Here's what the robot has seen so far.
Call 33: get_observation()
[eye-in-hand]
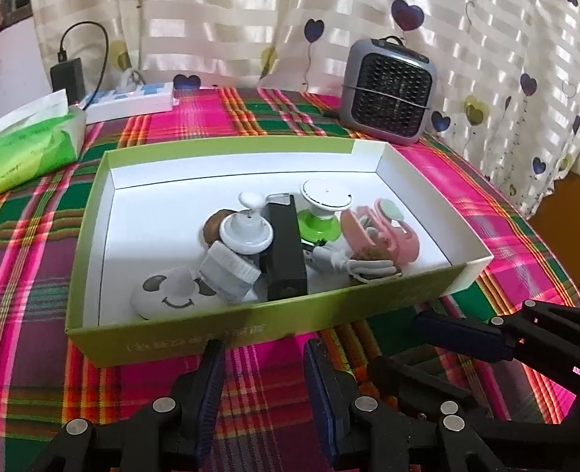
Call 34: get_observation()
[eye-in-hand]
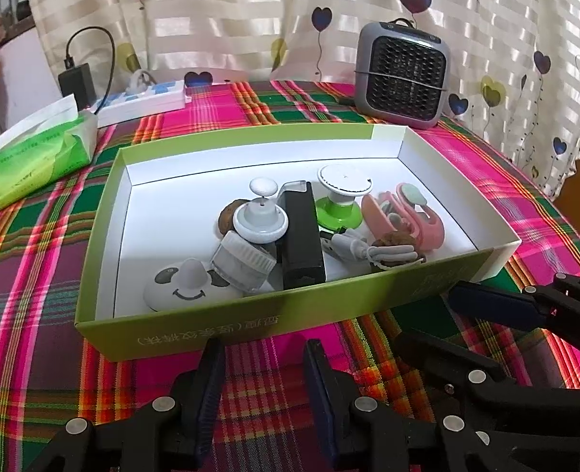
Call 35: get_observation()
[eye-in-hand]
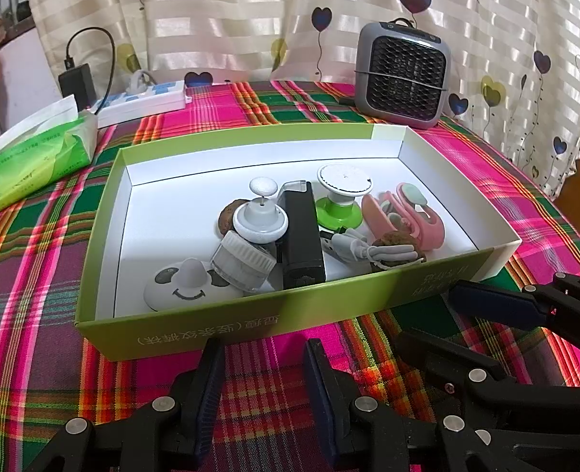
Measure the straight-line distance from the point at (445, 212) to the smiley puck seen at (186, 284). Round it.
About 0.20m apart.
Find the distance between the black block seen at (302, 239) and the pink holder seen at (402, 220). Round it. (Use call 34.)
They're about 0.07m apart.
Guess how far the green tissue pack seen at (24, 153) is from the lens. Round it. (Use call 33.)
Somewhere near 0.18m.
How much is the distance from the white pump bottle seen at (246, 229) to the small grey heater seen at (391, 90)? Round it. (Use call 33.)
Estimated: 0.30m.
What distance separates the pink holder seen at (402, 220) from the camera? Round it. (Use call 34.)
Approximately 0.17m.
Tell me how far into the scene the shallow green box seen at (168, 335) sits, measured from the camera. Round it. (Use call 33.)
Estimated at 0.10m.
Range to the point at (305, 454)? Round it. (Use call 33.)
Looks like 0.10m.
